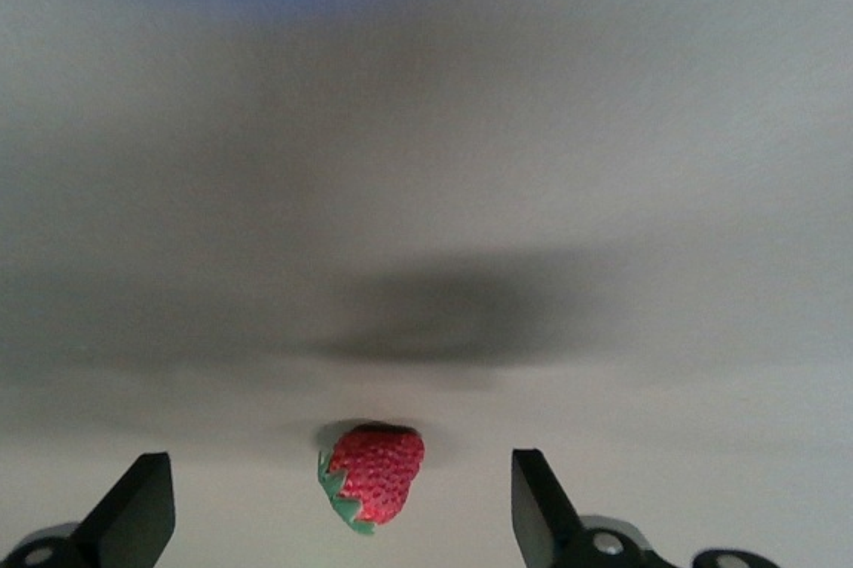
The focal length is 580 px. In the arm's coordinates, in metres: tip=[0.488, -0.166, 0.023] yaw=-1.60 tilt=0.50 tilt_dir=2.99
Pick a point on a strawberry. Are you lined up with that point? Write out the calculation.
Strawberry: at (366, 475)
Where the gripper would land: (354, 370)
Error right in the image ≈ 0.005 m
Error up in the image ≈ -0.031 m
Image right, in the arm's axes = (cos(yaw), sin(yaw)) = (cos(-1.60), sin(-1.60)) = (-0.029, -1.000)
Image up, in the arm's axes = (-sin(yaw), cos(yaw)) = (1.000, -0.029)
Move = error right × image right + error up × image up = 0.005 × (-0.029, -1.000) + (-0.031) × (1.000, -0.029) = (-0.031, -0.004) m
New position = tip + move = (0.488, -0.166) + (-0.031, -0.004) = (0.457, -0.170) m
Distance to move = √((-0.031)² + (-0.004)²) = 0.031 m
Lined up (within 0.02 m)? 0.031 ≥ 0.02, so no
